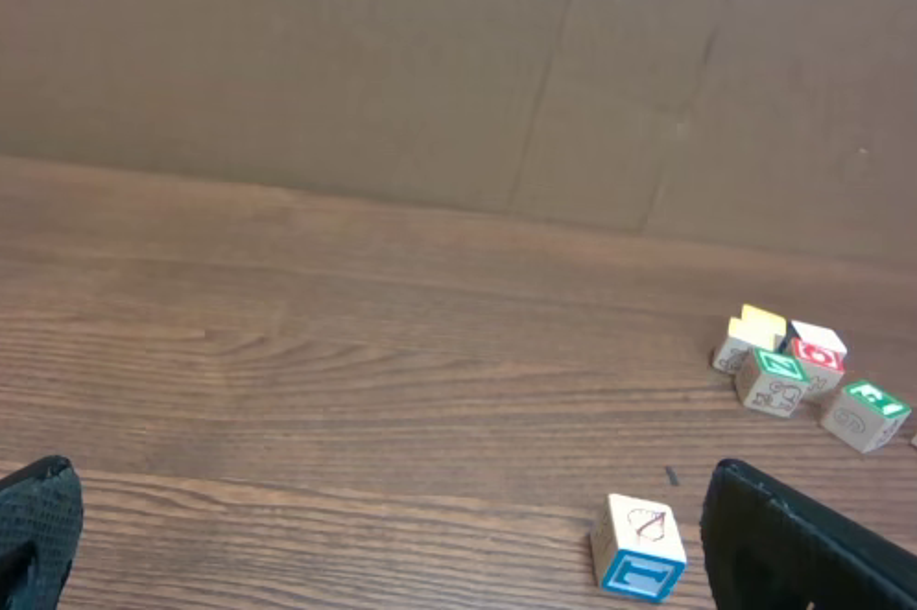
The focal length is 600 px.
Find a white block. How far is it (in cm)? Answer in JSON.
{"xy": [637, 551], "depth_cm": 25.7}
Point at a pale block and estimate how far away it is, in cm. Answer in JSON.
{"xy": [864, 417], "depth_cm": 37.5}
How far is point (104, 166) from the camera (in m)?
0.605
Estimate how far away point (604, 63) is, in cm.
55.8
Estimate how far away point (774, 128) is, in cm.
58.9
